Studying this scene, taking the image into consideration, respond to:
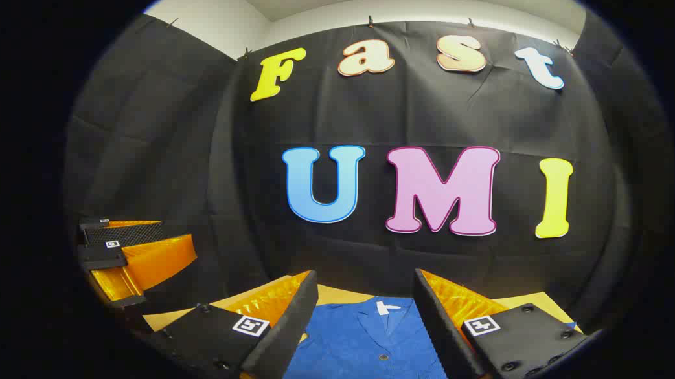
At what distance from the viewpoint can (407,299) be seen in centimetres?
61.7

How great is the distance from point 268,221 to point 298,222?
0.543ft

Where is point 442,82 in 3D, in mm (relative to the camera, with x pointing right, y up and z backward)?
(370, 449, -590)

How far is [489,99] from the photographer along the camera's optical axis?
513 millimetres

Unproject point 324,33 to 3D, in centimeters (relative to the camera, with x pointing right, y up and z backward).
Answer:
(-11.5, 97.8, -83.9)

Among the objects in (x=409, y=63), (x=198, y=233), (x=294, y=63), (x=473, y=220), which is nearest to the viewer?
(x=473, y=220)

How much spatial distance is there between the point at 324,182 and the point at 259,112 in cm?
54.1

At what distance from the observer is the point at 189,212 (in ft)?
2.37

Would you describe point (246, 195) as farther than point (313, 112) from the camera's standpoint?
Yes

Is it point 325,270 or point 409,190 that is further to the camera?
point 325,270

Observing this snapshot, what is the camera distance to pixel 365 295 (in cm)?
70.8

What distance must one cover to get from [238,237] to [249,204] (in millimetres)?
177

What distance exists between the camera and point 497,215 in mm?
493

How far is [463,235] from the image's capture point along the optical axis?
0.54 m

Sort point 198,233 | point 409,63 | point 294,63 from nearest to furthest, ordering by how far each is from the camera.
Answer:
point 409,63, point 198,233, point 294,63

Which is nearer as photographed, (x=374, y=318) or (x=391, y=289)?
(x=374, y=318)

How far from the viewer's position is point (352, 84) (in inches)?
28.97

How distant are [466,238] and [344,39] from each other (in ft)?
3.78

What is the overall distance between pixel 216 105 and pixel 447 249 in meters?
1.16

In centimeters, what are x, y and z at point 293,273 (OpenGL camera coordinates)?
(-20.8, -43.2, -85.4)

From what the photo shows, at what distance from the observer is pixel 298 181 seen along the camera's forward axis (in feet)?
2.58

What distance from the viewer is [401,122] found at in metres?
0.65

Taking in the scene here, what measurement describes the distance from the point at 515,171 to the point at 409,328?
0.65 metres
